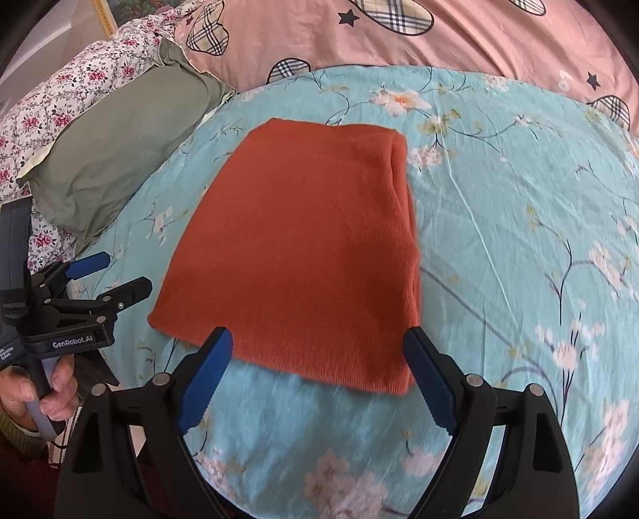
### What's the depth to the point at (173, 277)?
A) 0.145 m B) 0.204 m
B

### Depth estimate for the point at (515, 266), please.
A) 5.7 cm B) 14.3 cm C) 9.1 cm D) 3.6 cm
B

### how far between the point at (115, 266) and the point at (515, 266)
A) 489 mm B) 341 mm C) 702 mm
A

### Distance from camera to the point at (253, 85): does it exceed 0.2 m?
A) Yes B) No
A

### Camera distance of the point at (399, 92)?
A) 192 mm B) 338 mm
B

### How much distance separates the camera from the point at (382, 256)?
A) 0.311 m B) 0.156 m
B

